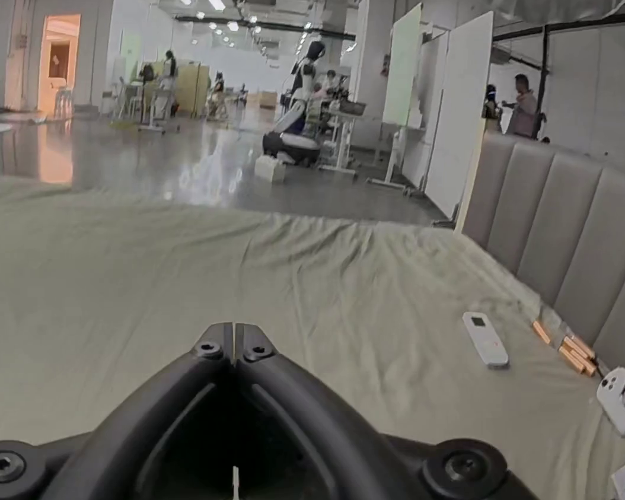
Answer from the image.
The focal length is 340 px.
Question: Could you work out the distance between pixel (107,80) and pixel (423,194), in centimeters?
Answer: 618 centimeters

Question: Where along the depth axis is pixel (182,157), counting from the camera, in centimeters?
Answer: 360 centimeters

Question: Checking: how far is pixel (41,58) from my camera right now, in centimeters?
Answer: 464 centimeters

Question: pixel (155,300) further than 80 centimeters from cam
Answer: no

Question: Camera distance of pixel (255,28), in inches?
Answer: 236 inches

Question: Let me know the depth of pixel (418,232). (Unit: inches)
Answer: 42 inches

